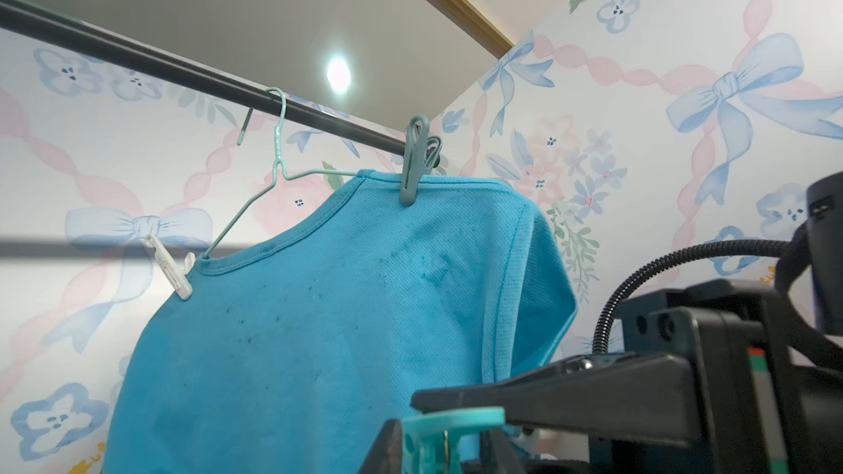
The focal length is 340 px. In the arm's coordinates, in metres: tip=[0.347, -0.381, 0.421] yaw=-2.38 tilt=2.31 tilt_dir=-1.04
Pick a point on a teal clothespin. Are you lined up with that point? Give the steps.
Teal clothespin: at (426, 454)
Spot straight below the gripper: (448, 458)
Offset right in the image ≈ -0.006 m
Offset up in the image ≈ -0.003 m
Image right, in the arm's axes = (cos(yaw), sin(yaw)) = (cos(-2.38), sin(-2.38)) = (-0.724, -0.690)
Image up, in the arm's axes = (-sin(yaw), cos(yaw)) = (0.690, -0.724)
Move = offset right × image right + offset up × image up = -0.006 × (-0.724, -0.690) + (-0.003) × (0.690, -0.724) = (0.002, 0.006) m
New position = tip + move = (0.347, -0.381) + (0.002, 0.006) = (0.349, -0.375) m
Distance to move = √(0.002² + 0.006²) = 0.006 m
Lined up (within 0.02 m)? 0.006 < 0.02, so yes
